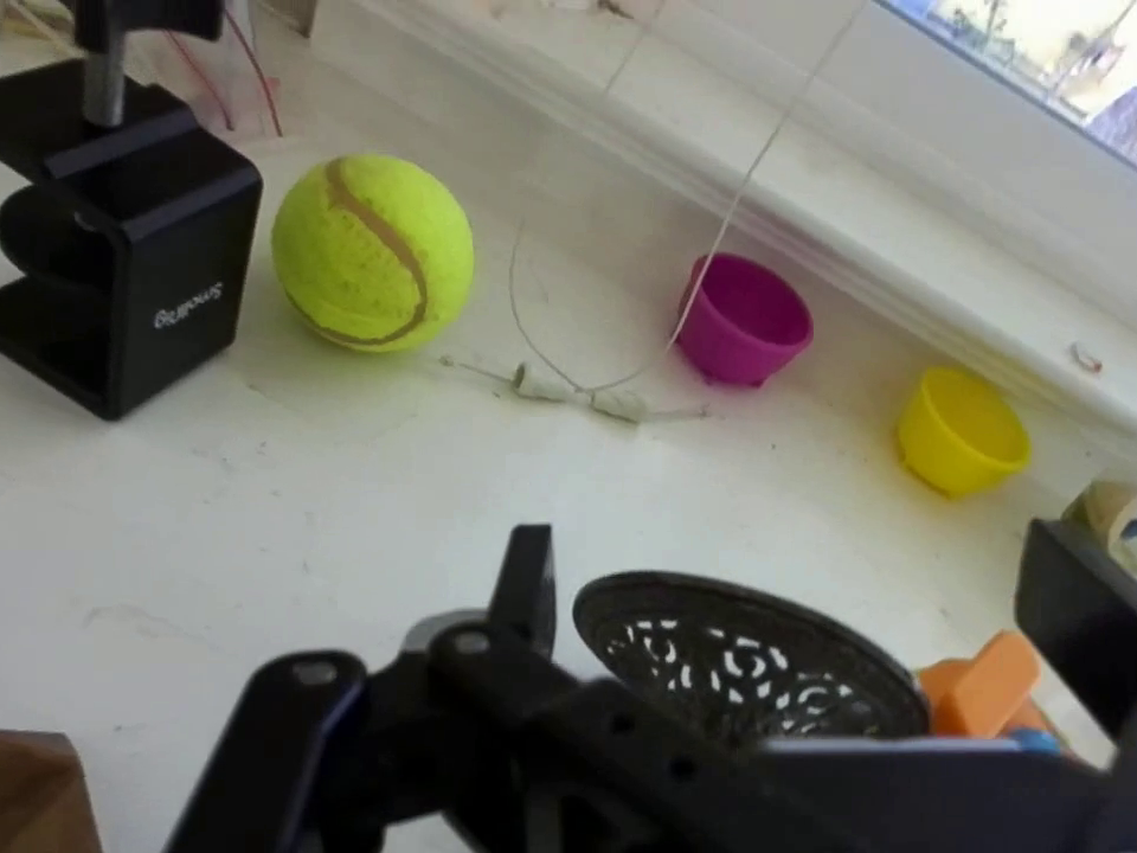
Is the tennis ball seen at (x=374, y=251) more than 13 centimeters in width?
No
Relative to the camera, is the tennis ball seen at (x=374, y=251) closer or farther than the yellow cup seen at (x=950, y=438)?
closer
Please state whether the yellow cup seen at (x=950, y=438) is down or up from the tennis ball seen at (x=374, y=251) in the image frame.
down
Given the yellow cup seen at (x=950, y=438), is the tennis ball seen at (x=374, y=251) left or right of it in the image?
left
